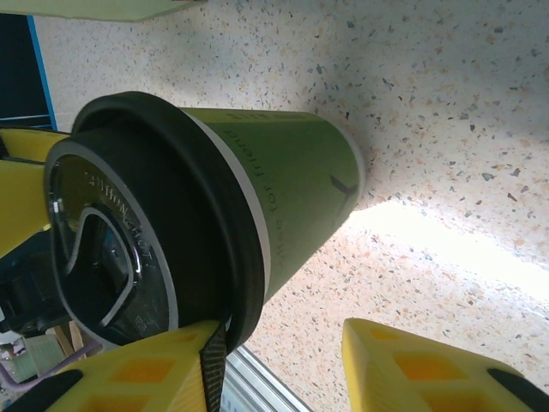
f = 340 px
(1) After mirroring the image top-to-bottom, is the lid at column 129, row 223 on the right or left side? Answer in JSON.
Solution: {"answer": "left"}
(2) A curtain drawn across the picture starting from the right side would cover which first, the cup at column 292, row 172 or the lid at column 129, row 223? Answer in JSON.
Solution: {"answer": "the cup"}
